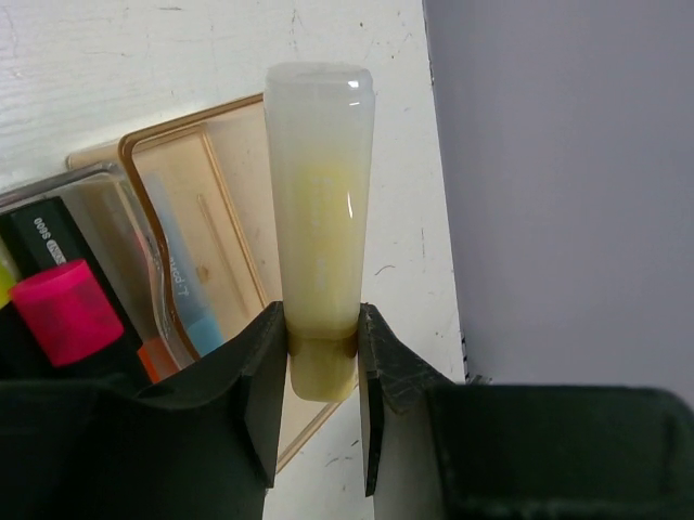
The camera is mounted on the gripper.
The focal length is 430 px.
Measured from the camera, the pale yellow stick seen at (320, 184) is 10cm away.
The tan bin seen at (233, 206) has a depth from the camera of 24cm.
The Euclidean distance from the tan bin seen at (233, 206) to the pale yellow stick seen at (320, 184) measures 15cm.
